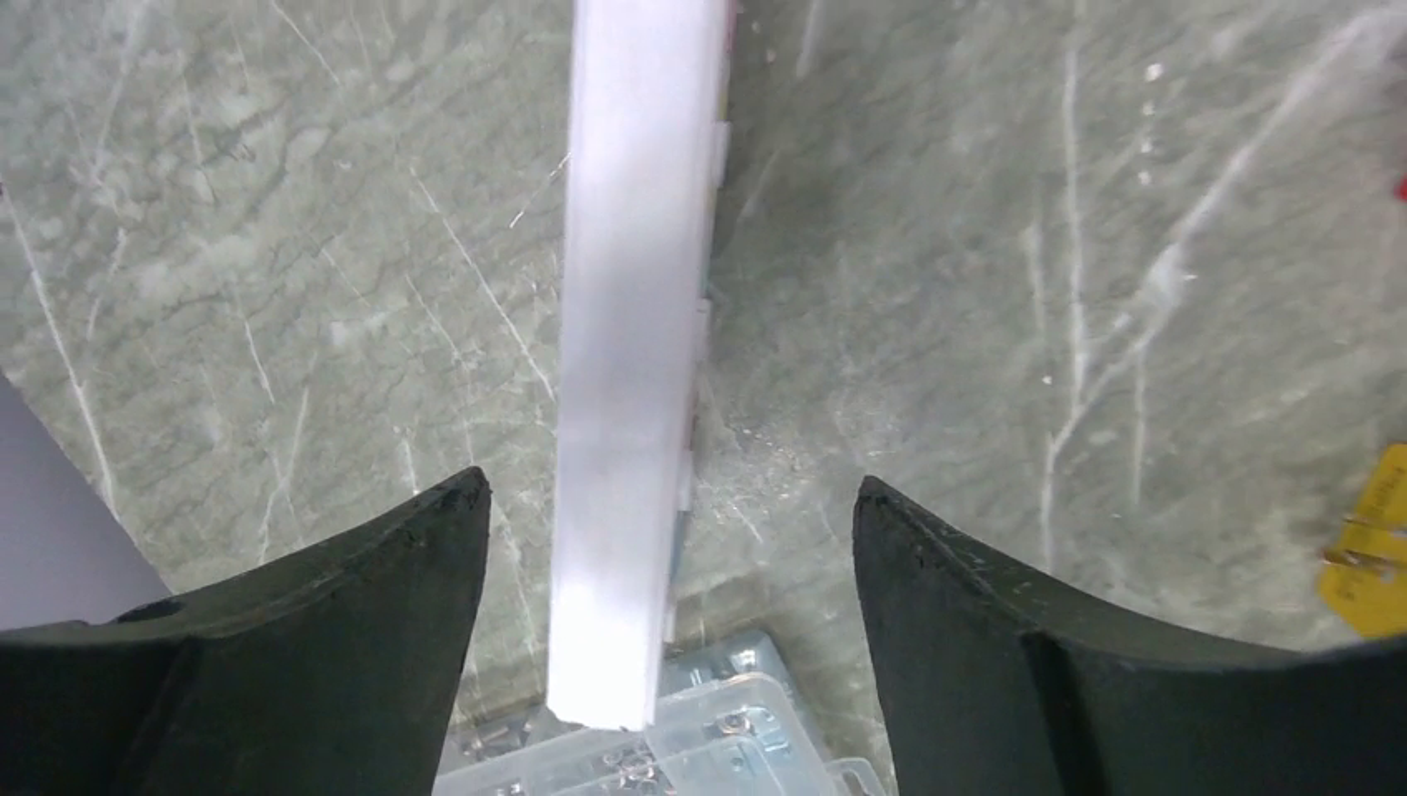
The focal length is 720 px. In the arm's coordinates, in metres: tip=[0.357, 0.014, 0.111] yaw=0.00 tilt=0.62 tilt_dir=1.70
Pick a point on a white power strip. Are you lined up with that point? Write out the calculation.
White power strip: at (647, 141)
Where the gripper would land if lowered straight down: (685, 448)
Error right in the image ≈ -0.008 m
Error up in the image ≈ 0.069 m
Image right, in the arm's axes = (cos(yaw), sin(yaw)) = (cos(0.00), sin(0.00)) = (1.000, 0.000)
Image up, in the arm's axes = (-sin(yaw), cos(yaw)) = (0.000, 1.000)
Move = error right × image right + error up × image up = -0.008 × (1.000, 0.000) + 0.069 × (0.000, 1.000) = (-0.008, 0.069) m
Target = tip + move = (0.357, 0.014) + (-0.008, 0.069) = (0.349, 0.083) m
Length of the move = √((-0.008)² + 0.069²) = 0.069 m
Lined up (within 0.02 m)? 0.069 ≥ 0.02, so no
